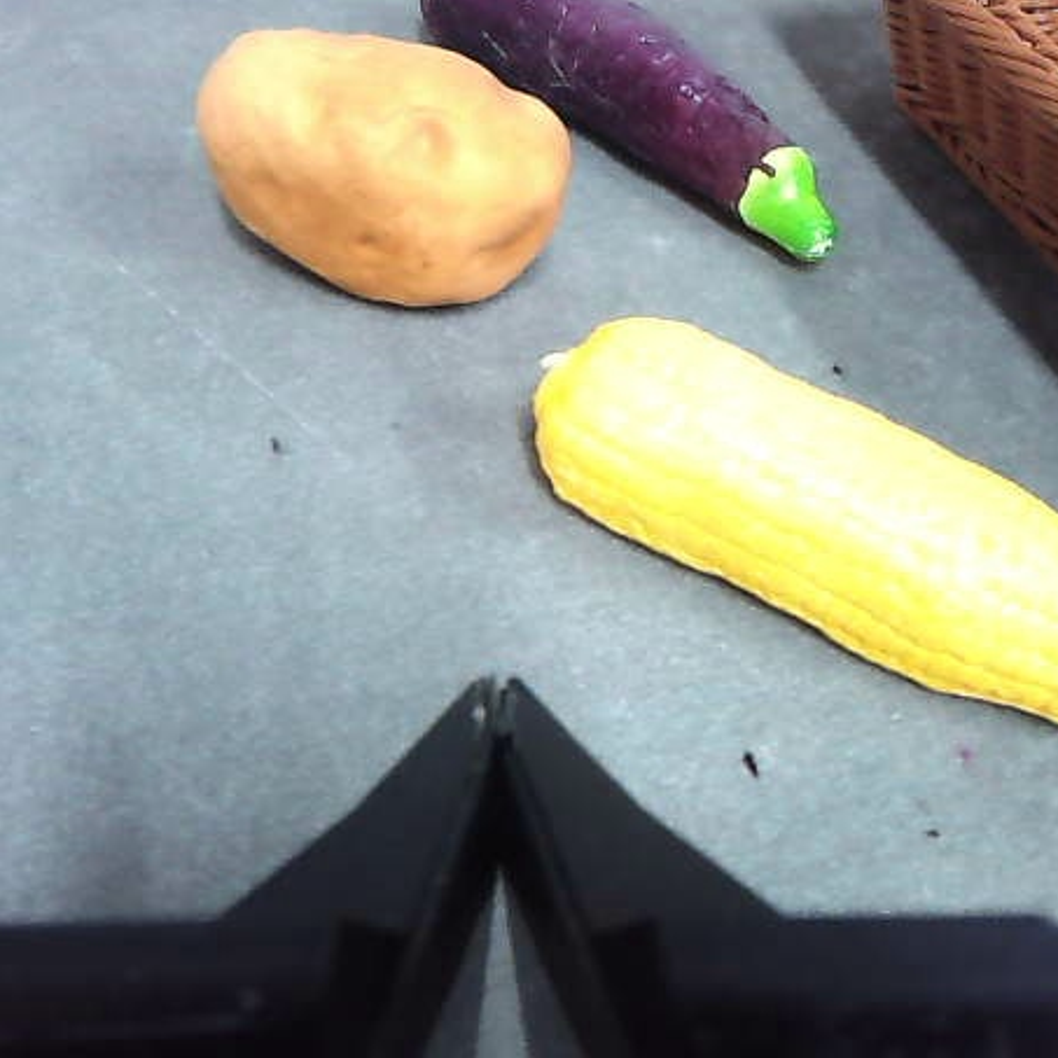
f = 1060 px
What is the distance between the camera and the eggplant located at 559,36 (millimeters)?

330

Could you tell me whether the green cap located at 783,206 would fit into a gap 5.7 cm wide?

yes

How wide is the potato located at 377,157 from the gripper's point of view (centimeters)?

6.0

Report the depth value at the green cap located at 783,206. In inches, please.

11.9

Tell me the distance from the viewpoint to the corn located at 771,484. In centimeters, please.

20.2

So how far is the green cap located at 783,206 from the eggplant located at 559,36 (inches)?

3.6

